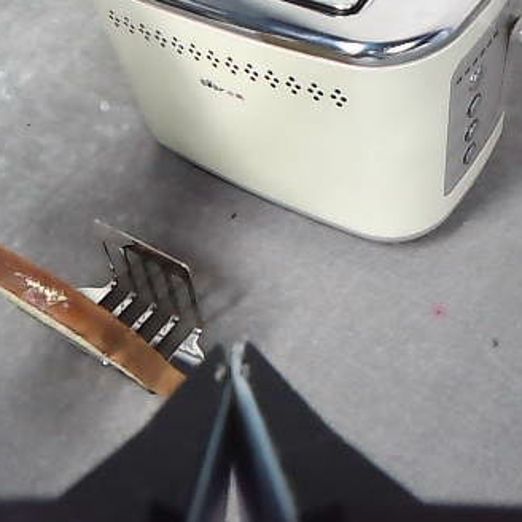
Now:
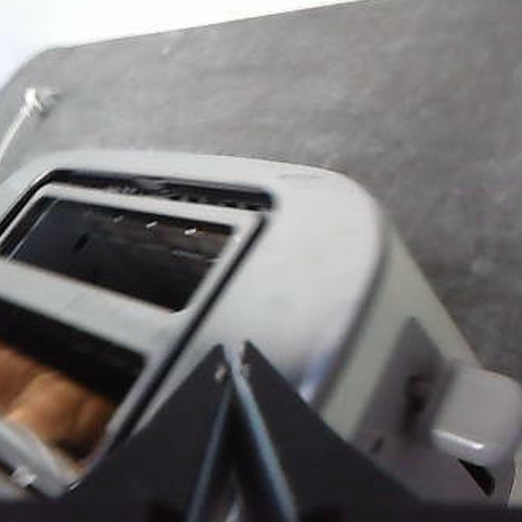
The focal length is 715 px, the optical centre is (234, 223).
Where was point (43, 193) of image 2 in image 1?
out of view
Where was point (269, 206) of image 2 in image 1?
out of view
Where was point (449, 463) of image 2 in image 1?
[499, 73]
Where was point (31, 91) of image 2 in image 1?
out of view
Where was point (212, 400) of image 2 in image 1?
on the gripper
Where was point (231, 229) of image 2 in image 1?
out of view
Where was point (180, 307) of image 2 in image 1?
out of view
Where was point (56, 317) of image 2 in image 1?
out of view
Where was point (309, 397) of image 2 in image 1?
out of view
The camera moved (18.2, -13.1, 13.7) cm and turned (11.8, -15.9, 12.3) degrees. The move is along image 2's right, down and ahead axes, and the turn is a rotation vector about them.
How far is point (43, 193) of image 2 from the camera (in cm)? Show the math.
Same point in image 1: out of view, so can't triangulate
Estimated depth: about 34.4 cm
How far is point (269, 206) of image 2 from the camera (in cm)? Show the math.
Same point in image 1: out of view, so can't triangulate
Estimated depth: about 24.7 cm
